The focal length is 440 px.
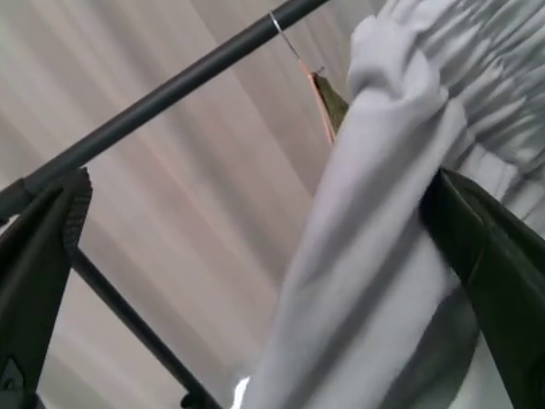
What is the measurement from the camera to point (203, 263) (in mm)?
1320

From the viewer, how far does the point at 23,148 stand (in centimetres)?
101.1

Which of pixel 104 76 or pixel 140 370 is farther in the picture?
pixel 140 370

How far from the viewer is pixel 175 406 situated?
57.27 inches

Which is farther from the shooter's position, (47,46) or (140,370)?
(140,370)

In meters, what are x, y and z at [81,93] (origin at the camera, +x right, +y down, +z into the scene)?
(-0.470, -0.273, 1.012)

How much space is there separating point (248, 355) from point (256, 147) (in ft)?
2.41

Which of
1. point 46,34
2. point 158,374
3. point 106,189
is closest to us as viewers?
point 46,34

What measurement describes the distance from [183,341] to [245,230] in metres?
0.42

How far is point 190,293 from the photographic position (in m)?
1.34

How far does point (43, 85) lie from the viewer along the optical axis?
0.98 meters

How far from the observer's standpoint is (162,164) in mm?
1173

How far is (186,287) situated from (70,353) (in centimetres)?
40.9

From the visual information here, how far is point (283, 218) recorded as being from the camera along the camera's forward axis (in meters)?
1.35

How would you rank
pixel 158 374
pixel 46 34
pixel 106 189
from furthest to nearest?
1. pixel 158 374
2. pixel 106 189
3. pixel 46 34

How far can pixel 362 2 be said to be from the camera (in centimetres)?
112.8

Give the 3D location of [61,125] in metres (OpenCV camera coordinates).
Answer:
(-0.528, -0.196, 1.024)

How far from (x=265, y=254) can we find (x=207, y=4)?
0.74 meters

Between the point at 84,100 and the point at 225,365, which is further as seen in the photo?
the point at 225,365

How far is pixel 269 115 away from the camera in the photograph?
1.21 meters

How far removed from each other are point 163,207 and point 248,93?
1.311 feet

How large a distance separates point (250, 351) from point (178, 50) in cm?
100.6

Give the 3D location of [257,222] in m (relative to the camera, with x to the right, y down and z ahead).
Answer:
(-0.048, 0.056, 1.320)
